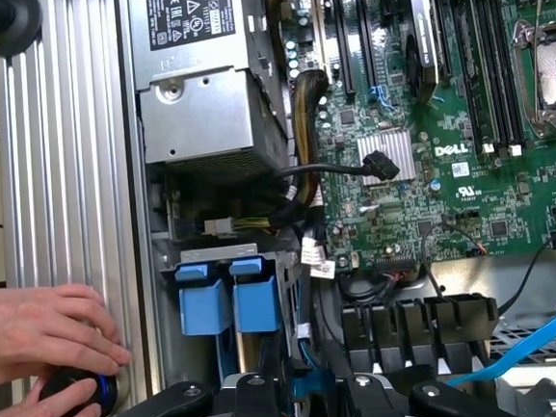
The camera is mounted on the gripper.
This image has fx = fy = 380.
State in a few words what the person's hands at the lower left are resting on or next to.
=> a ribbed silver surface
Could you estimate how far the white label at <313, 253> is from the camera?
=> 27.8 cm
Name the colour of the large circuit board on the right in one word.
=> Green
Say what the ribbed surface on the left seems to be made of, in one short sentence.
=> It seems to be made of metal.
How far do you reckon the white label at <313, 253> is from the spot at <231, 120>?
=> 12.0 cm
